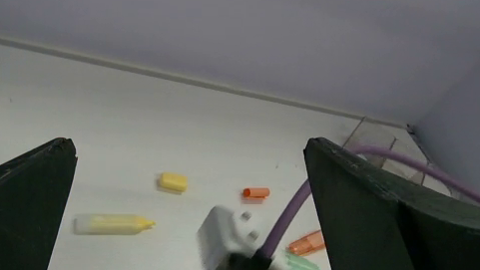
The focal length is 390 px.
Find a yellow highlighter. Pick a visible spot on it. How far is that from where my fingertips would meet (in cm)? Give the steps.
Where the fingertips would meet: at (188, 144), depth: about 14.9 cm
Yellow highlighter: at (87, 223), depth: about 48.6 cm
Forward = object depth - fingertip depth = 48.6 - 14.9 = 33.7 cm
Right of the fingertips: about -14.0 cm
Down from the fingertips: about 13.6 cm
Total distance = sqrt(forward^2 + right^2 + down^2) = sqrt(33.7^2 + (-14.0)^2 + 13.6^2) = 38.9 cm
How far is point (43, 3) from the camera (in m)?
0.693
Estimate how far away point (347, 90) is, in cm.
93.6
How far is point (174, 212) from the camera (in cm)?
55.5
